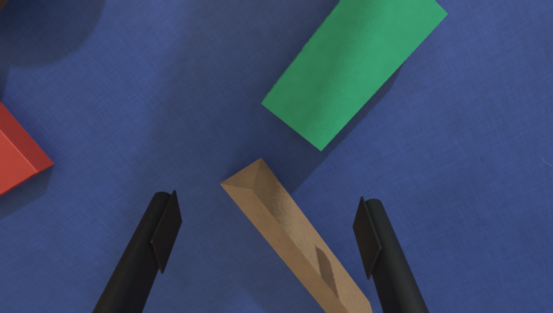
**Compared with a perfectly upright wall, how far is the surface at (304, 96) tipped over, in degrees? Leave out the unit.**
90

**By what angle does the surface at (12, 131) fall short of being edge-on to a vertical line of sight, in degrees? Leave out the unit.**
0

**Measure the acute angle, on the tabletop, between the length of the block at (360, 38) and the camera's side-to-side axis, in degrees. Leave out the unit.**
52

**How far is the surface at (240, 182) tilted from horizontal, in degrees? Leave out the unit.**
90

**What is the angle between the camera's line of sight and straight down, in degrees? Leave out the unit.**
21

